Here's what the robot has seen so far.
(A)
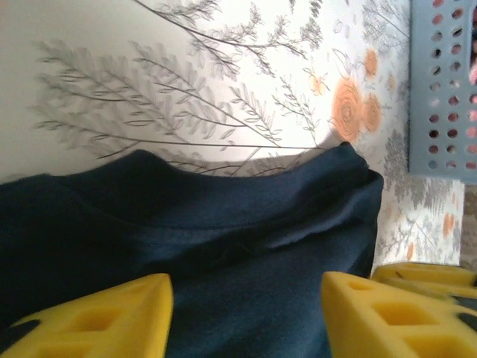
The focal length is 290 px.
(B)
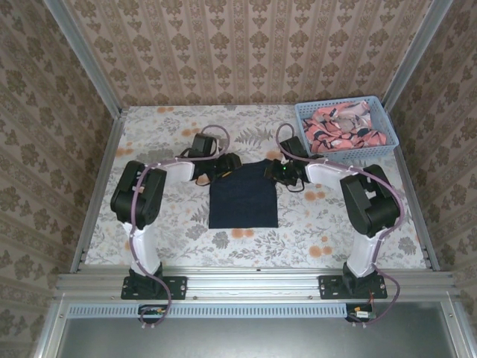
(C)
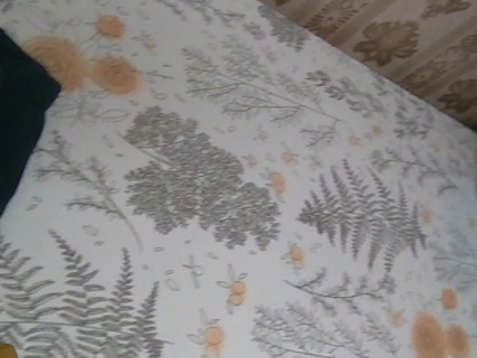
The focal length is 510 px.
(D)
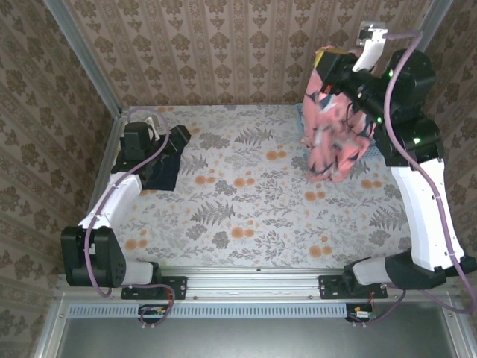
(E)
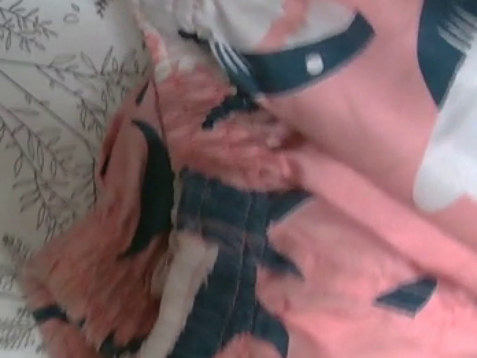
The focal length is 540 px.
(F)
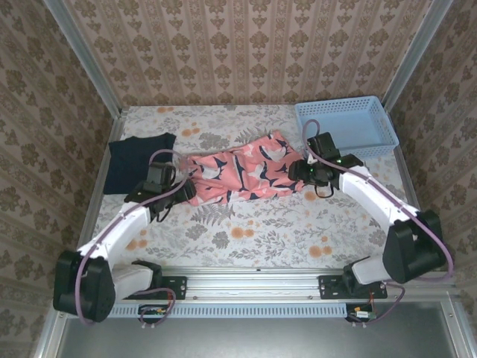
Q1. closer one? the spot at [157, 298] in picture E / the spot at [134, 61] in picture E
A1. It looks like the spot at [157, 298] in picture E is nearer.

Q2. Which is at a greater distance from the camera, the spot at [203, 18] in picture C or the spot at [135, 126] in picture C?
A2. I think the spot at [203, 18] in picture C.

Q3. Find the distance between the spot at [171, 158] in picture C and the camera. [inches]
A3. It's roughly 13.7 inches from the lens.

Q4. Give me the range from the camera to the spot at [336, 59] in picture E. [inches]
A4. Around 5.8 inches.

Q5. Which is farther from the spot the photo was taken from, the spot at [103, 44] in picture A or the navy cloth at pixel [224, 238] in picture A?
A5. The navy cloth at pixel [224, 238] in picture A.

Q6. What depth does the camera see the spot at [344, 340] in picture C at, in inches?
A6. The spot at [344, 340] in picture C sits about 14.8 inches away.

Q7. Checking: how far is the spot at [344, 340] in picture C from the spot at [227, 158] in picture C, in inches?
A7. The distance is about 6.3 inches.

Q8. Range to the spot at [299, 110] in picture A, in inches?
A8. The spot at [299, 110] in picture A sits about 6.5 inches away.

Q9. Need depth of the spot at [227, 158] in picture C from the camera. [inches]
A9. That's 14.8 inches.

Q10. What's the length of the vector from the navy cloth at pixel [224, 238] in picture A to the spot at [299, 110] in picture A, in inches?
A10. About 3.4 inches, straight-line.

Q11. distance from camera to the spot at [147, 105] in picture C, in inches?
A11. I'd estimate 13.9 inches.

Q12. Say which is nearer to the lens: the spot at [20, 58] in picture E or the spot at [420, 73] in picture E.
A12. It's the spot at [420, 73] in picture E.

